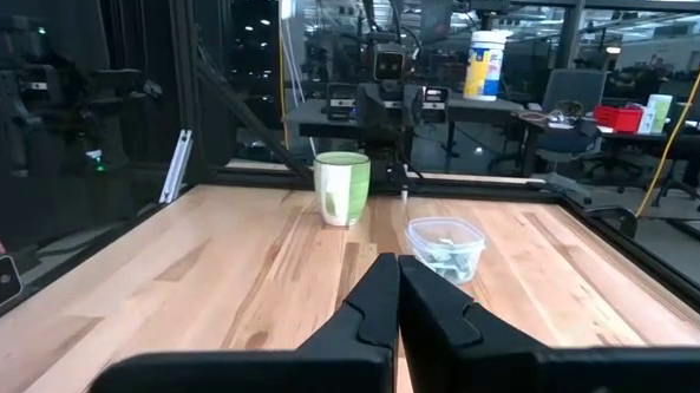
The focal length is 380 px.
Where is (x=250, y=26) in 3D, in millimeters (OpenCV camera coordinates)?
(-853, -1465, 3340)

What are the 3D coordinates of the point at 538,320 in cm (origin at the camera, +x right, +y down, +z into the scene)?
(19.9, 13.1, 39.0)

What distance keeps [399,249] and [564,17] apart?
3599mm

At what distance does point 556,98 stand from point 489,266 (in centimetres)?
289.8

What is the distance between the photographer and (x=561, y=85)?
289.8cm

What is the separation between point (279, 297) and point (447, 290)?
1.190ft

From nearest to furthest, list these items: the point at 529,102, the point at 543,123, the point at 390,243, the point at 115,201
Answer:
1. the point at 390,243
2. the point at 115,201
3. the point at 543,123
4. the point at 529,102

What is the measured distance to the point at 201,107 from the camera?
73.5cm

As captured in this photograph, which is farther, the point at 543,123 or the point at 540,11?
the point at 540,11

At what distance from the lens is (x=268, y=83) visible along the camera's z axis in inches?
135.75

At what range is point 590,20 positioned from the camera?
327.4 cm

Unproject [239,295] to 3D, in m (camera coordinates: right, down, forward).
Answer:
(-0.121, 0.108, 0.419)

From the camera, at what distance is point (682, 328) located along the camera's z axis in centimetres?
37.7

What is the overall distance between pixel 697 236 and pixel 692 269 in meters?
0.660

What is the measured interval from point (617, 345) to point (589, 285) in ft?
0.396

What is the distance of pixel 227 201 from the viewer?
2.294ft

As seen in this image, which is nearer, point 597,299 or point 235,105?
point 597,299

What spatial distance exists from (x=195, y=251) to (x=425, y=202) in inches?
16.48

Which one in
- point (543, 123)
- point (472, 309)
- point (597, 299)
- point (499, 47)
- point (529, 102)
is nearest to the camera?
point (472, 309)

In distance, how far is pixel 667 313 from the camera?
0.403 meters

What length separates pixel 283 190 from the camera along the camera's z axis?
0.770 metres

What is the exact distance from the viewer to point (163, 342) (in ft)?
1.128

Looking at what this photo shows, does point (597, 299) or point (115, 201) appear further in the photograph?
point (115, 201)
